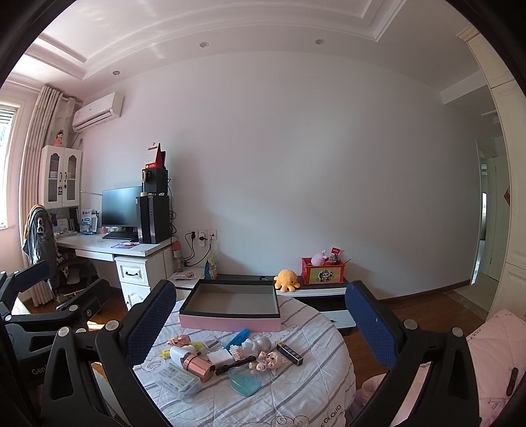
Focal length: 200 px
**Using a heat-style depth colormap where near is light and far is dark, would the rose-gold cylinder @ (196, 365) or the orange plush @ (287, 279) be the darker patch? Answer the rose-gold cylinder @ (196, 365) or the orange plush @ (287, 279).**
The orange plush

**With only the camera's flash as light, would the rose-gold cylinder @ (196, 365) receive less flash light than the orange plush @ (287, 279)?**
No

